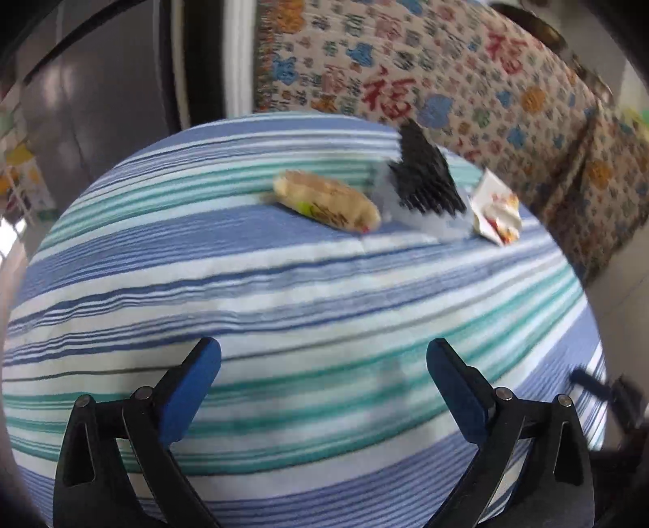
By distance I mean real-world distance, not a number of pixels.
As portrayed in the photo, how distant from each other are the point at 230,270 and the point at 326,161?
16.1 centimetres

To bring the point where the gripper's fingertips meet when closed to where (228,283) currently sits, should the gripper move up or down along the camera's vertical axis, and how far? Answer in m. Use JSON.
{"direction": "up", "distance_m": 0.025}

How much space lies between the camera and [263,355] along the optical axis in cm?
12.5

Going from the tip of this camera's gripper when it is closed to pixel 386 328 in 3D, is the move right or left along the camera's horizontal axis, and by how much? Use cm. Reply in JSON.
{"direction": "right", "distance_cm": 3.8}

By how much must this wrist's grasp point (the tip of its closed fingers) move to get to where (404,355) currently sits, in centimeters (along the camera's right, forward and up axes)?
(4.8, 0.4, -1.6)

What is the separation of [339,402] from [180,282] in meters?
0.120

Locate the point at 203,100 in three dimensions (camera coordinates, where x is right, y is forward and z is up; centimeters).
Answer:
(-25.6, 40.7, 36.1)

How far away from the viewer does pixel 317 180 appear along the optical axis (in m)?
0.176

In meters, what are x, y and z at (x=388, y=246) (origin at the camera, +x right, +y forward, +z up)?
(0.050, 0.185, 0.016)

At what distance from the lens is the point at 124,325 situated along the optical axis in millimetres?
118

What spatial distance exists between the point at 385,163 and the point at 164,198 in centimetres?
20.1

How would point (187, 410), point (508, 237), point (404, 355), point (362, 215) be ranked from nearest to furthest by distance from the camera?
point (187, 410), point (404, 355), point (362, 215), point (508, 237)

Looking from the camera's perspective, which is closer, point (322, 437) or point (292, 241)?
point (322, 437)

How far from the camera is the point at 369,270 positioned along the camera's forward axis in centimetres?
16.9

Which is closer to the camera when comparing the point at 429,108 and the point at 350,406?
the point at 350,406

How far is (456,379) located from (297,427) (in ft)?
0.252

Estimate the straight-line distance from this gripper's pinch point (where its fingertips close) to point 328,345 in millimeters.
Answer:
9

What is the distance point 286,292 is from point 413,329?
0.081m

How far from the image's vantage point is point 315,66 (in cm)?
40.4

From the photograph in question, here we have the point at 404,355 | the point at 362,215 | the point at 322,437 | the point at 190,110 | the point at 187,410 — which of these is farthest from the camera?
the point at 190,110

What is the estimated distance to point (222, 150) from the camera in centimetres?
24.4

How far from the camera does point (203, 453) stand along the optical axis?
0.087m

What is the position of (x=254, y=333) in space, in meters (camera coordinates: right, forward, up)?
(-0.037, 0.131, -0.036)

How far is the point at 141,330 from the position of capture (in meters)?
0.119

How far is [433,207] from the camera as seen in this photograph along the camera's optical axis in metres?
0.153

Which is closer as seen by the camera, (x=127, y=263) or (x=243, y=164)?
(x=127, y=263)

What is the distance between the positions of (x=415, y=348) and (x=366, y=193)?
0.146m
